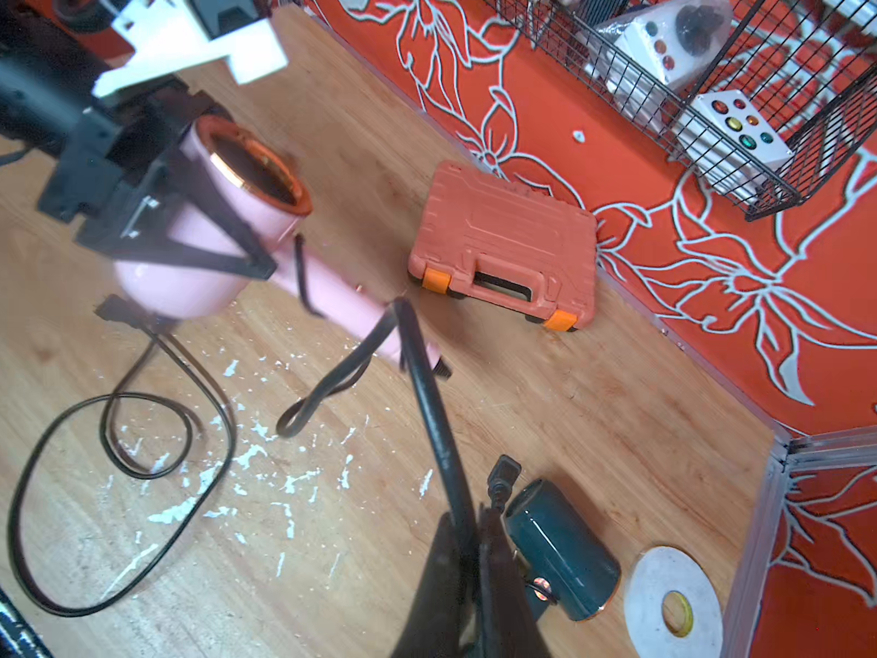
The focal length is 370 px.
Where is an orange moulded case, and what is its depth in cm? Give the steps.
Location: (505, 245)
Edge pixels: (422, 219), (594, 275)
Size in pixels = √((594 − 422)² + (275 − 219)²) = 181 px
True size ≈ 25.9 cm
Depth = focal length × true size / size in pixels = 370 × 25.9 / 181 = 52.9 cm
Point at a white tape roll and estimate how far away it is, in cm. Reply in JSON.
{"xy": [665, 569], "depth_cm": 44.9}
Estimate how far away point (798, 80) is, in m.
0.363
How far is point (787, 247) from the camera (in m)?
0.457
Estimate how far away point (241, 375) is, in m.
0.423
